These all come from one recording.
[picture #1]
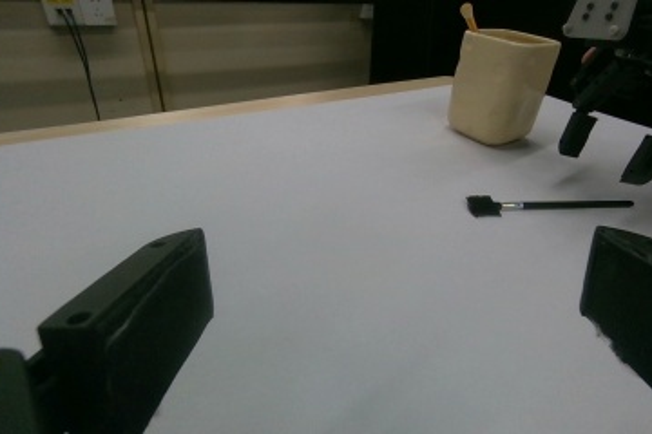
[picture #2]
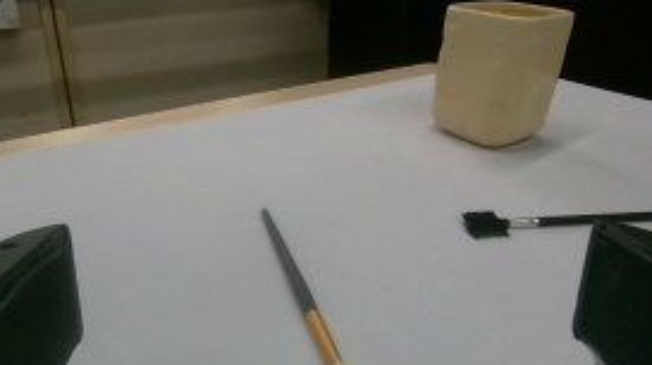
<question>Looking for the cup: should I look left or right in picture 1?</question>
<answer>right</answer>
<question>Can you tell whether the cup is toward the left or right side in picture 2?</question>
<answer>right</answer>
